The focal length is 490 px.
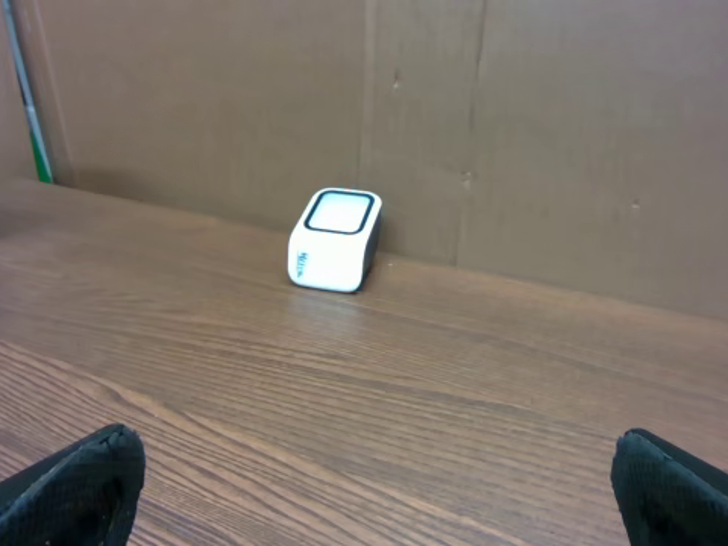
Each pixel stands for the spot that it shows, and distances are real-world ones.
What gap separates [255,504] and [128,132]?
74.2 cm

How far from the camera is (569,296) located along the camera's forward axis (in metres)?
0.58

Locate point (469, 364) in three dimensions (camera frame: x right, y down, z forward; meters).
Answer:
(0.096, 0.084, 0.445)

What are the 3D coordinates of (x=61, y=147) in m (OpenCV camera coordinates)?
(-0.571, -0.236, 0.942)

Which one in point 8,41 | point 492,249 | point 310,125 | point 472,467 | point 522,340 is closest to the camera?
point 472,467

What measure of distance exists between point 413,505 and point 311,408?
0.375ft

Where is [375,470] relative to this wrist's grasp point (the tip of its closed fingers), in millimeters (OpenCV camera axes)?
(5, 99, 237)

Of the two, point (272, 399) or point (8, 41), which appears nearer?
point (272, 399)

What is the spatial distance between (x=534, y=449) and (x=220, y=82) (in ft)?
2.10

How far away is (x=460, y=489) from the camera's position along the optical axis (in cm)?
31.9

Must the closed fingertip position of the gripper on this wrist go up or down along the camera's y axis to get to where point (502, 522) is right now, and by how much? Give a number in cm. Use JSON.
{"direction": "down", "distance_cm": 11.8}

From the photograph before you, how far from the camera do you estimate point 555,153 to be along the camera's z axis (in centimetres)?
54.9

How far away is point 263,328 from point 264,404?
0.381 ft

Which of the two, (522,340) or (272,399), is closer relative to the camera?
(272,399)

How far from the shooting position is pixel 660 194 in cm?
51.6

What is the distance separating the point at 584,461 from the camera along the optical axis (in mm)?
341

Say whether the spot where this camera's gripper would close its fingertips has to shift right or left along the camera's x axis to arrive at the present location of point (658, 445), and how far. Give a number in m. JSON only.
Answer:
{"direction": "right", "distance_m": 0.047}

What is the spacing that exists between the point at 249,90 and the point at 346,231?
0.29 metres

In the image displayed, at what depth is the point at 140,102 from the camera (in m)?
0.81

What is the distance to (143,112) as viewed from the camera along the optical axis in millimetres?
814

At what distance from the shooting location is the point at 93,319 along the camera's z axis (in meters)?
0.50

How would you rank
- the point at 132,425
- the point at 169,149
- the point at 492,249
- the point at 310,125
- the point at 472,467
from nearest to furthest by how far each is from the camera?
the point at 472,467, the point at 132,425, the point at 492,249, the point at 310,125, the point at 169,149

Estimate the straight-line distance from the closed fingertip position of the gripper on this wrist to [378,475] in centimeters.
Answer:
25.4

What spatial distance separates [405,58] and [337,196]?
0.18 meters

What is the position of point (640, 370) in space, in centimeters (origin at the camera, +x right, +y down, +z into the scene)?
(25.5, 9.0, 44.1)

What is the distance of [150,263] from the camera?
0.63 metres

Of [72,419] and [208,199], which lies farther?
[208,199]
